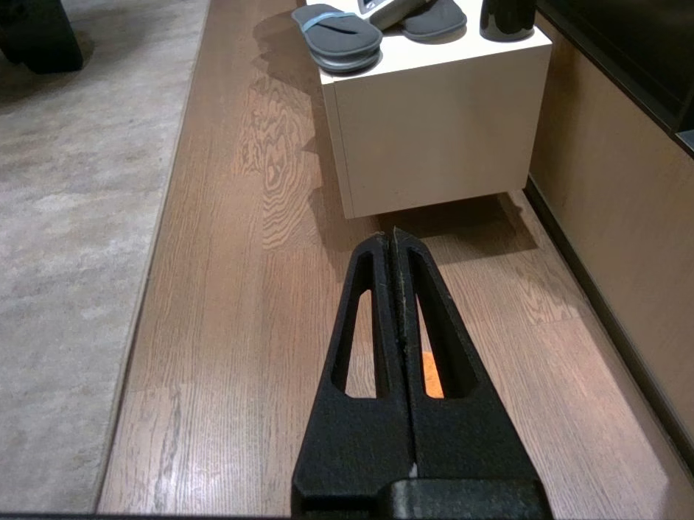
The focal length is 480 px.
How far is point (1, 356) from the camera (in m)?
0.972
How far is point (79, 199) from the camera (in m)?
1.319
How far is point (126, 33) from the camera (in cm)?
216.6
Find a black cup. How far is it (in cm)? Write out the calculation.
Location: (514, 23)
Opposite edges: (480, 20), (533, 20)
Size in pixels = 533 − 480 = 53 px
True size ≈ 8.8 cm
Depth = focal length × true size ÷ size in pixels = 480 × 8.8 ÷ 53 = 79.7 cm
